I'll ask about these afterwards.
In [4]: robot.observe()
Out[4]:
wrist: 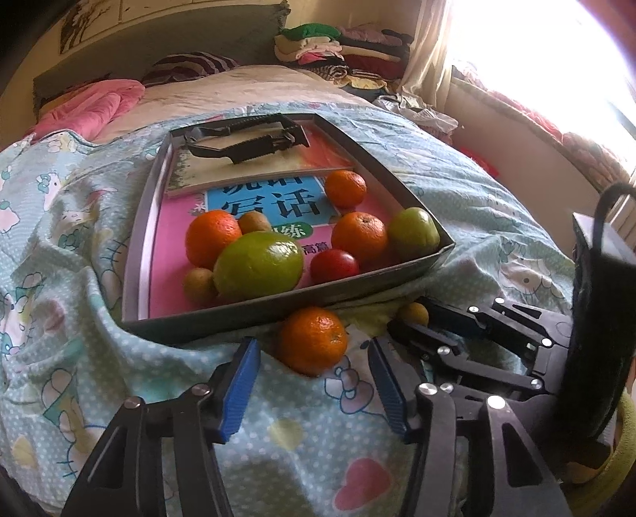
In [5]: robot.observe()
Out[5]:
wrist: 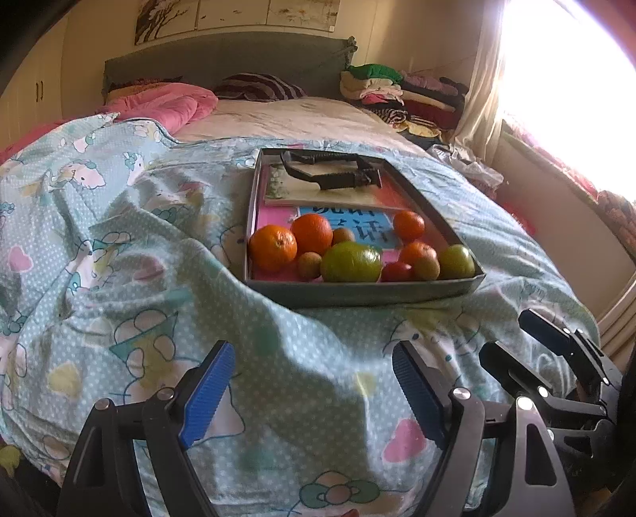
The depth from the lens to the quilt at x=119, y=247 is 21 centimetres.
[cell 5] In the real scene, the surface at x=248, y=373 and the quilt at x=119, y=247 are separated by 21 centimetres, point to point.
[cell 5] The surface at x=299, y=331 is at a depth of 15 centimetres.
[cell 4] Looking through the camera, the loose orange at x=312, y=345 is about 12 centimetres away.
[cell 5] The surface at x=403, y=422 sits 14 centimetres from the camera.
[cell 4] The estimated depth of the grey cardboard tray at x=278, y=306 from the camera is 13 centimetres.
